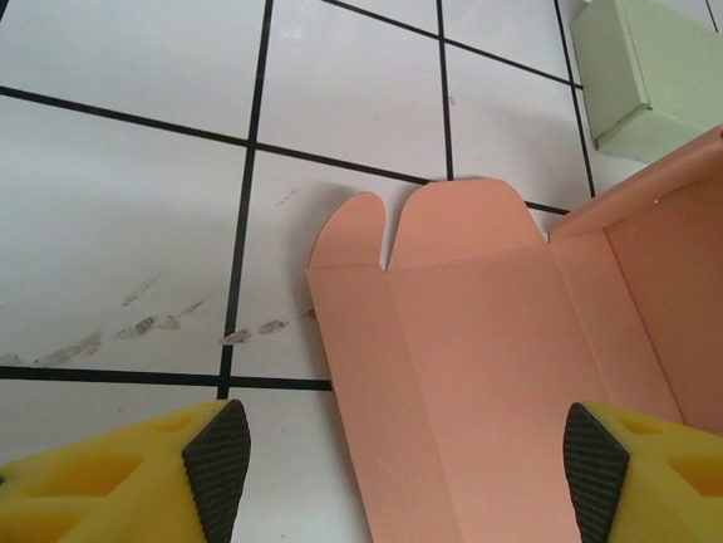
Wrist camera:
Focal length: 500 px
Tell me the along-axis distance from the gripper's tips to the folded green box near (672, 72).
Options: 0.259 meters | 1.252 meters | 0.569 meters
0.259 meters
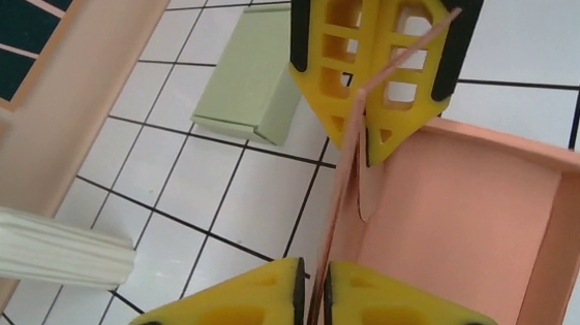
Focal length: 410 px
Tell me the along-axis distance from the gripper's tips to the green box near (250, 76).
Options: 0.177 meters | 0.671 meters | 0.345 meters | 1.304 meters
0.345 meters
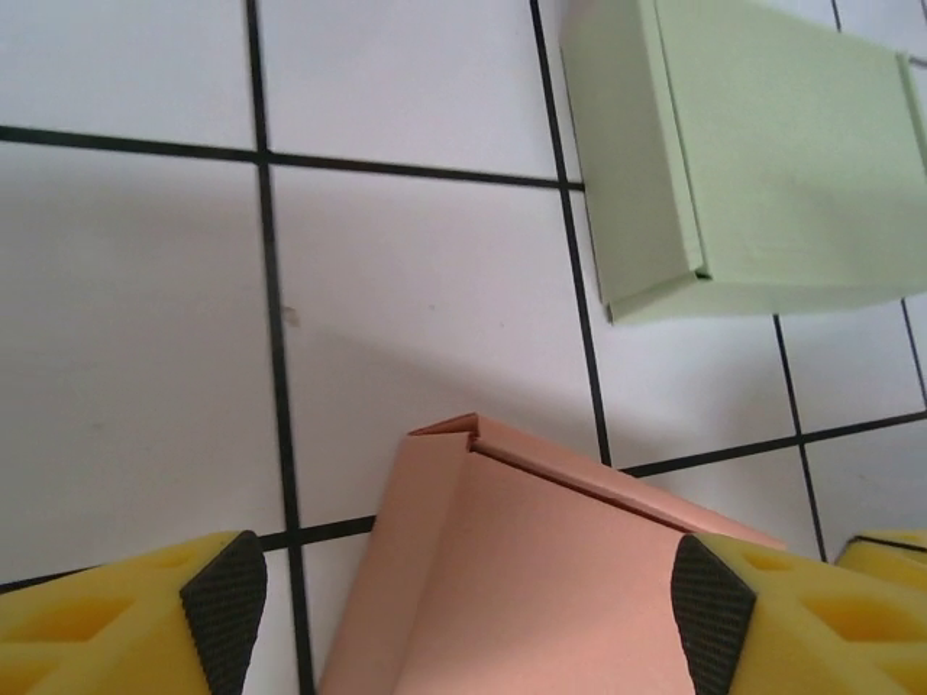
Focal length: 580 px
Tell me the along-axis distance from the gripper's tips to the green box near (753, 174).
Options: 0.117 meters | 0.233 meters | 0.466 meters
0.117 meters
